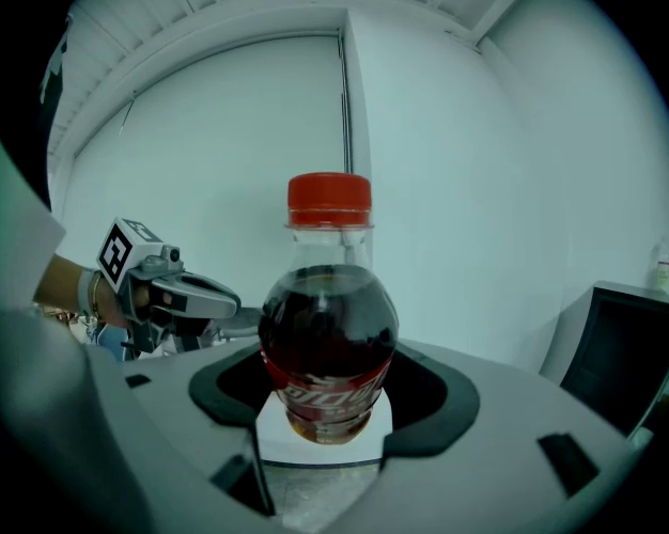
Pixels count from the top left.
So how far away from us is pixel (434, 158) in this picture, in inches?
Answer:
14.9 in
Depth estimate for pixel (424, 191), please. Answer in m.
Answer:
0.386 m
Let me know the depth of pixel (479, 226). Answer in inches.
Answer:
16.3 in
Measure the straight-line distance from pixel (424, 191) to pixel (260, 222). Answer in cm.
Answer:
55.1 cm
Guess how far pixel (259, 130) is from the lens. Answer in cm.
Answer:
50.1 cm
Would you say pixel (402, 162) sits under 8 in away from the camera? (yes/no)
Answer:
no
